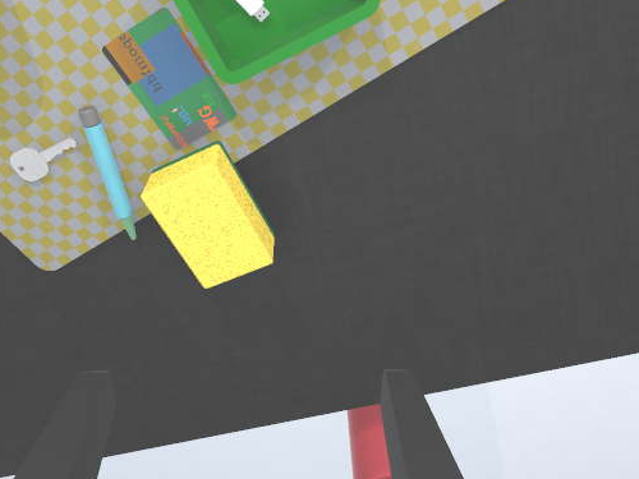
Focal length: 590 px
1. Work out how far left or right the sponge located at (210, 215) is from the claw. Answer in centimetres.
4.1 cm to the left
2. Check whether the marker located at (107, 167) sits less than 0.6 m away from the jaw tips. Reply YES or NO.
YES
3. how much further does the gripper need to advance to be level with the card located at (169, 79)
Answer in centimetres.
28.3 cm
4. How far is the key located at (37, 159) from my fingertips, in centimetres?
33.8 cm
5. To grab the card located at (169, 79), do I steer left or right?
left
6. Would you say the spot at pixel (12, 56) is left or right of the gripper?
left
